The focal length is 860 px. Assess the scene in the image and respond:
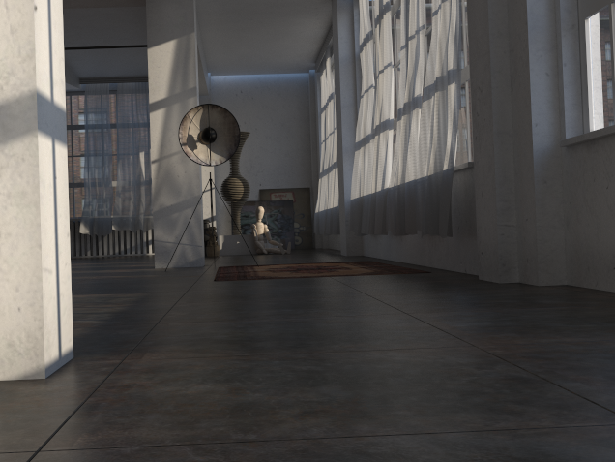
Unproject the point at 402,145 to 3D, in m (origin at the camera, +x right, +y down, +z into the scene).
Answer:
(0.92, -0.83, 8.34)

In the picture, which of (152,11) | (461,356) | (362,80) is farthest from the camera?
(362,80)

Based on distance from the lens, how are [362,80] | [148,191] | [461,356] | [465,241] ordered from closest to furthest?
1. [461,356]
2. [465,241]
3. [362,80]
4. [148,191]

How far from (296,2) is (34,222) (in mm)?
11570

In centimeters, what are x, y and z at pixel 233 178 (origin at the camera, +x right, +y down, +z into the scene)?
(-140, -99, 1608)

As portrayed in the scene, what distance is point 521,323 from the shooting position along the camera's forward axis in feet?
10.9

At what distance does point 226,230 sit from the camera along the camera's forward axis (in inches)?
761

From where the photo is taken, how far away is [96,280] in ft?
26.0

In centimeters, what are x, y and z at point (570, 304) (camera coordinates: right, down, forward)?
(120, 34, 399)

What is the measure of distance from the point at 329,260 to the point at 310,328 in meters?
7.87

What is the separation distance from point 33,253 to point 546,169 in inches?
145

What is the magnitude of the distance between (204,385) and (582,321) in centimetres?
174

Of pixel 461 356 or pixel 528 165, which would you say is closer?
pixel 461 356

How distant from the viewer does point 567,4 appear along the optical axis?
5.17 metres

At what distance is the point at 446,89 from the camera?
695 centimetres

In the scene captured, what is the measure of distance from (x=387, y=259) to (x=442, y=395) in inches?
340

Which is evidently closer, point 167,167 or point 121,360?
point 121,360

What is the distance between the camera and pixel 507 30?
18.4 ft

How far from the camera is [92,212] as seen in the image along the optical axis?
18.6 metres

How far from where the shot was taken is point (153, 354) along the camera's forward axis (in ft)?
9.09

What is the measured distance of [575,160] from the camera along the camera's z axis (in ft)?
16.5

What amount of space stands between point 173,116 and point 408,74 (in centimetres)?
334

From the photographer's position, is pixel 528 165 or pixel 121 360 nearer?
pixel 121 360
